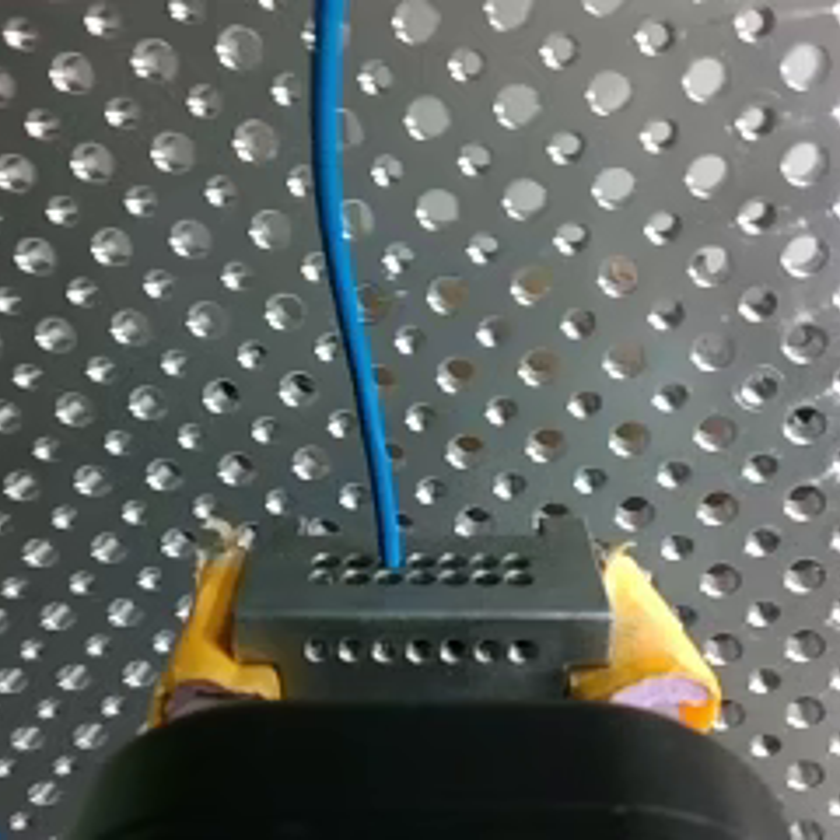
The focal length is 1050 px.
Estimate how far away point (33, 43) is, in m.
0.24
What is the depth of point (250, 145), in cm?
24.4
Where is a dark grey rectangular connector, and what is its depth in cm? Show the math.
Location: (467, 624)
Endpoints: (235, 612), (606, 608)
Apparent span = √((606 − 235)² + (612 − 608)²) = 371 px
Physical span ≈ 4.0 cm
Depth = focal length × physical span / apparent span = 1050 × 4.0 / 371 = 11.3 cm
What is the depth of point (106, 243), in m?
0.26
